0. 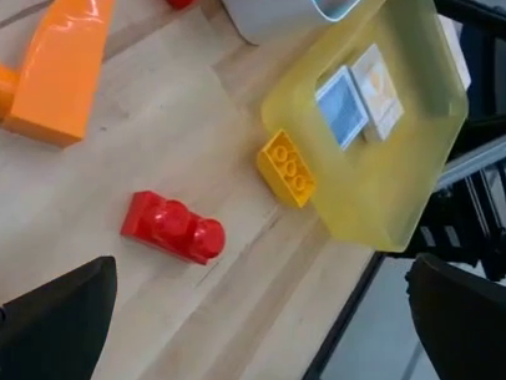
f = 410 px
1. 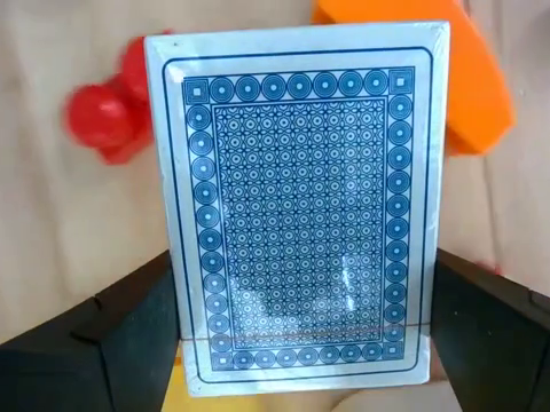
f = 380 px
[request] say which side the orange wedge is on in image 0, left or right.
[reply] Left.
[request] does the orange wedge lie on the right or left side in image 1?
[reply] Right.
